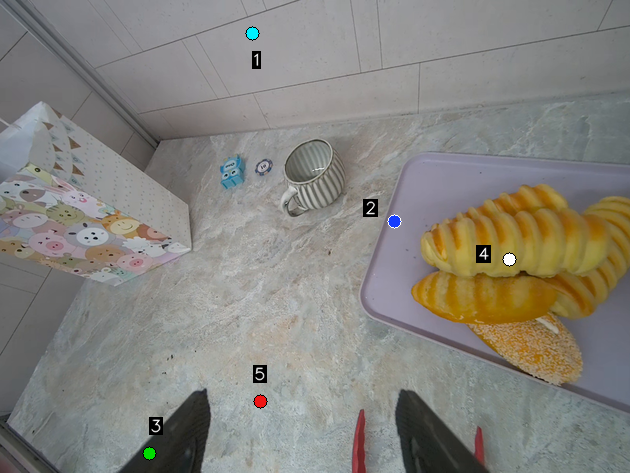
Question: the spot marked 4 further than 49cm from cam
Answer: no

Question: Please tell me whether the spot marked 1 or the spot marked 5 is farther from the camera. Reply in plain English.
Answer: The farther one is the spot marked 1.

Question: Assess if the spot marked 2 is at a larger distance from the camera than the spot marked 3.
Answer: yes

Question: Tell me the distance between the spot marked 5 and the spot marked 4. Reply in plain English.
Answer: I'd say 34.0cm.

